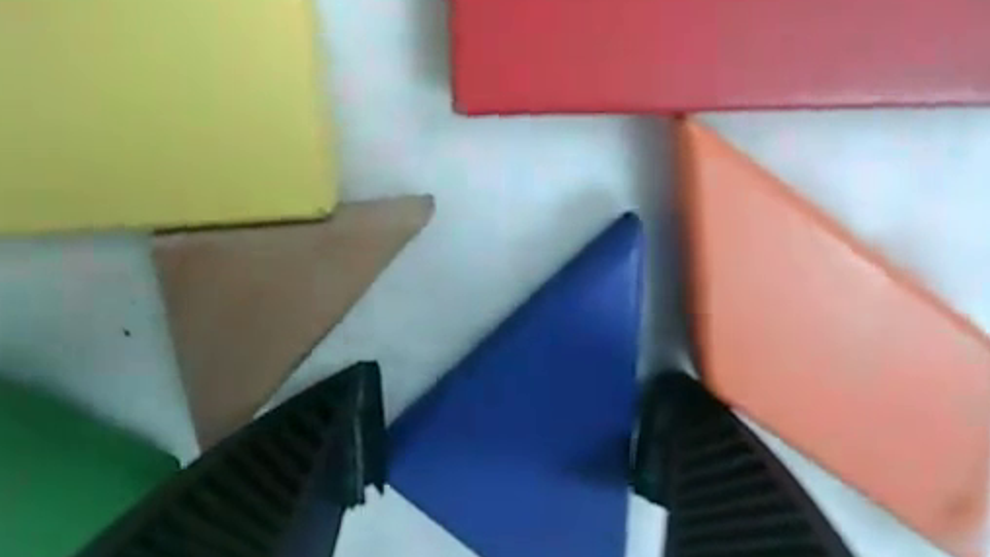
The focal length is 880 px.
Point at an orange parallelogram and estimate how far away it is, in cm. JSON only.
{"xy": [835, 339], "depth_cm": 10.5}
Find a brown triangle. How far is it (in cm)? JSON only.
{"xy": [279, 298], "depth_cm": 11.2}
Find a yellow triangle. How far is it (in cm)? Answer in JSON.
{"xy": [115, 39], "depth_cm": 10.0}
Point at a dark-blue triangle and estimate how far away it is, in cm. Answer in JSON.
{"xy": [552, 429], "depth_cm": 11.9}
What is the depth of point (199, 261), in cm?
11.1
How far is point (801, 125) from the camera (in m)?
0.104
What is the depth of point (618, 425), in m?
0.118
